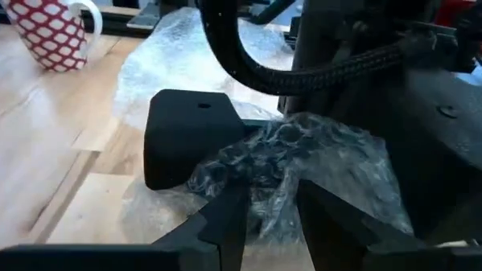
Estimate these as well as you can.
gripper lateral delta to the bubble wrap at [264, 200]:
left 0.2 inches
